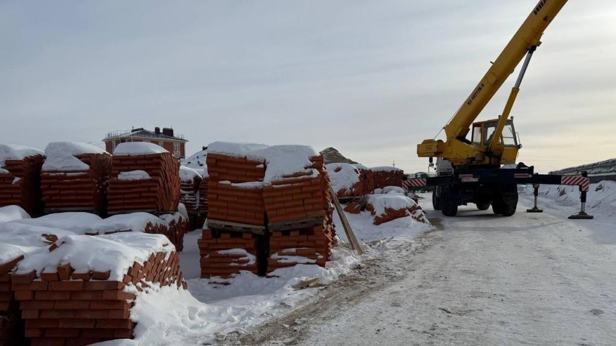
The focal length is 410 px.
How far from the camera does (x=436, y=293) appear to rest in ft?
18.7

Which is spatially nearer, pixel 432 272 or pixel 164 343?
pixel 164 343

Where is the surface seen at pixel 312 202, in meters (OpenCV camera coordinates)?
(0.08, 0.51, 7.22)

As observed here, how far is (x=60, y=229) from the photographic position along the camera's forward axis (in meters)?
6.46

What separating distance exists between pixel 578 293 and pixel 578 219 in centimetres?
972

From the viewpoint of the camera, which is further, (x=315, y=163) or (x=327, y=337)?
(x=315, y=163)

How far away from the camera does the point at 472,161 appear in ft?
49.9

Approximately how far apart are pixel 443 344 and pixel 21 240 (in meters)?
5.52

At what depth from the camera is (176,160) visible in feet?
32.9

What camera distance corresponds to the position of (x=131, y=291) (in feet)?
13.9

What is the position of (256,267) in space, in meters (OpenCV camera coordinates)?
(-0.89, 1.65, 7.21)

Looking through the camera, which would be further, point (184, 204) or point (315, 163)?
point (184, 204)

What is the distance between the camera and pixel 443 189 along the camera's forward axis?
1659cm

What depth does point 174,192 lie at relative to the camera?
9602mm

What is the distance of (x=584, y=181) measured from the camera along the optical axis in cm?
1439

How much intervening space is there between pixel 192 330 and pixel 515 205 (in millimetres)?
13767

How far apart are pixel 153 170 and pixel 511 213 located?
12.7 metres

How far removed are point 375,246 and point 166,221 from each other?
189 inches

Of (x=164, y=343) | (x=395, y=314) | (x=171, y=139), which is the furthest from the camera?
(x=171, y=139)

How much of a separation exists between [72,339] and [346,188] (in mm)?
14205

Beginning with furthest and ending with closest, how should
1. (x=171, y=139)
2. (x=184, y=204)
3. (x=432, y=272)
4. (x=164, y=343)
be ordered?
1. (x=171, y=139)
2. (x=184, y=204)
3. (x=432, y=272)
4. (x=164, y=343)

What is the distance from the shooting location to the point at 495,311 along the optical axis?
4859 mm

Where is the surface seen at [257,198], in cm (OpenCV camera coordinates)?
(-90, 46, 736)
